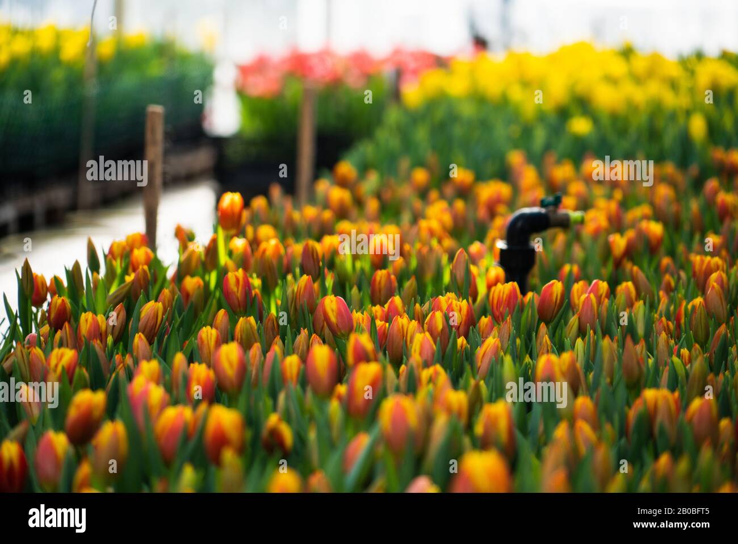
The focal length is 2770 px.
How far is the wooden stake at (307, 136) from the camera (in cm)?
676.0
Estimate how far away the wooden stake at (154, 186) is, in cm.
417.5
